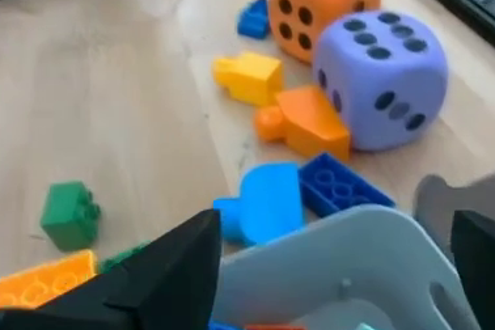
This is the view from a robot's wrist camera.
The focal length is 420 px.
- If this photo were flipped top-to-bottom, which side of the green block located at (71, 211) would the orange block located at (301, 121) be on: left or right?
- right
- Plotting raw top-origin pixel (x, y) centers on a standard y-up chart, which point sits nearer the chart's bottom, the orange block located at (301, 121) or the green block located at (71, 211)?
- the orange block
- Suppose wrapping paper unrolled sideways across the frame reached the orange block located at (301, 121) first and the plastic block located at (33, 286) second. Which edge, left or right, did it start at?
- right
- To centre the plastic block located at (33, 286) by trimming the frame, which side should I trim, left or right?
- right
